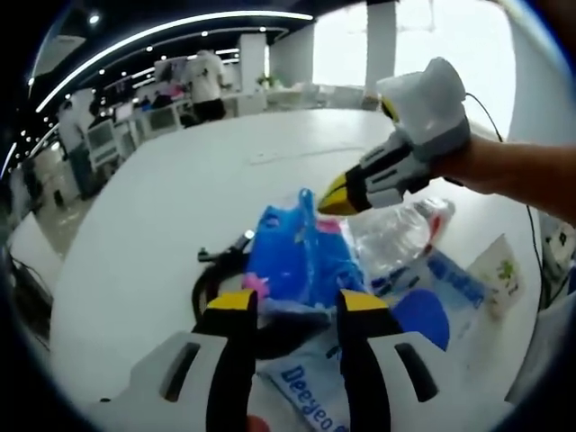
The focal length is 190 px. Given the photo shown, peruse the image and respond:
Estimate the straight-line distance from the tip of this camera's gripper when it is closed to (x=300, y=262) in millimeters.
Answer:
28

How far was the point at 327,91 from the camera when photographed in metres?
2.251

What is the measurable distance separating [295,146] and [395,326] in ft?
1.489

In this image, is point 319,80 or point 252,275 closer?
point 252,275

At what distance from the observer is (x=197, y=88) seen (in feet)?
5.921

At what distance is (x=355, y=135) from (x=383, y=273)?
0.512m

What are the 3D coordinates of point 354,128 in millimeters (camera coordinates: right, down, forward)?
(219, -313, 647)

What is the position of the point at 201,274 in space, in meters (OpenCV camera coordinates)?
(-0.090, 0.061, 0.160)

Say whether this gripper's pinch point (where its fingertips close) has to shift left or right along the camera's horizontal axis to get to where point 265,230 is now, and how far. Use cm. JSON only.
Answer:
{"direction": "left", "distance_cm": 2.8}

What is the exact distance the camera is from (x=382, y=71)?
2104mm

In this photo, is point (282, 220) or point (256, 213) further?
point (256, 213)

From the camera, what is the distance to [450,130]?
94 millimetres

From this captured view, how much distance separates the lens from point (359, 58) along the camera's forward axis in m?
2.413

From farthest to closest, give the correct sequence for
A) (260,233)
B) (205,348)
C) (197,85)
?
(197,85)
(260,233)
(205,348)

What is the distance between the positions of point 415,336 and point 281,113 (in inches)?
38.59

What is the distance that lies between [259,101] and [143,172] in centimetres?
275.6

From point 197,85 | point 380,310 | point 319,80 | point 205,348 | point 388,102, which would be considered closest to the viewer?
point 205,348

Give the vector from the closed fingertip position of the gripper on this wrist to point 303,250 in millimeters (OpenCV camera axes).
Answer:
(9, -18, 33)

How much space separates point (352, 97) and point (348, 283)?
8.677 ft

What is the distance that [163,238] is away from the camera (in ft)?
0.701

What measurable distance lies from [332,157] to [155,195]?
383mm

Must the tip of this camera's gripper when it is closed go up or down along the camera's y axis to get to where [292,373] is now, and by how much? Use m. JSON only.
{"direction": "down", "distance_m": 0.058}

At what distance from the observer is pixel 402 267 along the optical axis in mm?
169

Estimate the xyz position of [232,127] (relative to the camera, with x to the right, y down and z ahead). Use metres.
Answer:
(-0.246, -0.328, 0.665)

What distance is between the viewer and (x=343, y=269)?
0.483ft

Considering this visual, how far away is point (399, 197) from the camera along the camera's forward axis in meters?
0.153

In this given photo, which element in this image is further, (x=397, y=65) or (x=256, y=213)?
(x=397, y=65)
